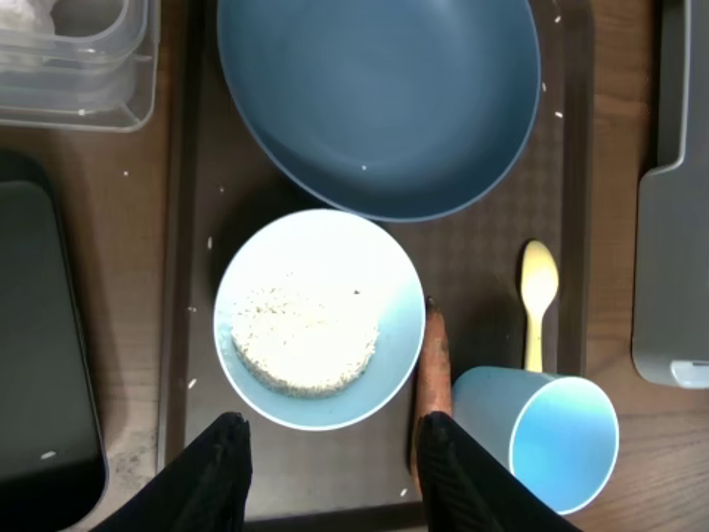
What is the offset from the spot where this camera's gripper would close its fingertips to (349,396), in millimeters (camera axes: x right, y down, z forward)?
(2, 44, 193)

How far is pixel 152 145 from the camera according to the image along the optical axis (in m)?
0.272

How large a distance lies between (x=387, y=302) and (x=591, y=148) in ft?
0.720

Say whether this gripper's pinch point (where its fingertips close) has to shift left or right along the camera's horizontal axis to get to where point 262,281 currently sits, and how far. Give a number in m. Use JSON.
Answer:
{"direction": "left", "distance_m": 0.049}

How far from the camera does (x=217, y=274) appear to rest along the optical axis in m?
0.284

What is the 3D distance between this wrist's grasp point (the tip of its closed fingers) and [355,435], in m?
0.233

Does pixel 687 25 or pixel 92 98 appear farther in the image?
pixel 687 25

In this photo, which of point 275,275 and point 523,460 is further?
point 523,460

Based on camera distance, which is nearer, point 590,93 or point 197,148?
point 197,148

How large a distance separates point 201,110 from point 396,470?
0.264m

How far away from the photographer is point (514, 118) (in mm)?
308

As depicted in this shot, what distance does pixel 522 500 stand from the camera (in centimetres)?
6.2

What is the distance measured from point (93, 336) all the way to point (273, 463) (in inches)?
5.20

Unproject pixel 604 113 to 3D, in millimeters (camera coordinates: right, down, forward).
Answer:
(200, -122, 392)

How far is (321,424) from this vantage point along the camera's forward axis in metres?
0.260

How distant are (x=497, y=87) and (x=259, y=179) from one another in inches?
6.57

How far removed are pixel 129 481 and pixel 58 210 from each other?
15.8cm

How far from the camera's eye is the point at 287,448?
299 millimetres

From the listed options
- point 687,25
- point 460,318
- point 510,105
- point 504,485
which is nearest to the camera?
point 504,485

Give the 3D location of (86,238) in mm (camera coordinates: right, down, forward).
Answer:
(-150, -15, 260)

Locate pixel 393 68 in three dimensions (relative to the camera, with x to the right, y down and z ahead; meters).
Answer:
(0.026, -0.131, 0.321)

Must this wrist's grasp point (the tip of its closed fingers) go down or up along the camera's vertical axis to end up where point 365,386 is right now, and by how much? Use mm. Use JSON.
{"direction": "down", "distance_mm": 39}

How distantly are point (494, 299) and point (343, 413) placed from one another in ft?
0.479

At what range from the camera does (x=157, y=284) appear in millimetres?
273

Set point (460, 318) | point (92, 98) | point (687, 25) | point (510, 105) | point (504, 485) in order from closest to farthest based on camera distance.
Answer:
point (504, 485), point (92, 98), point (510, 105), point (460, 318), point (687, 25)

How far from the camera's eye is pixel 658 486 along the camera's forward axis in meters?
0.413

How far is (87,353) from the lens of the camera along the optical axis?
0.259 metres
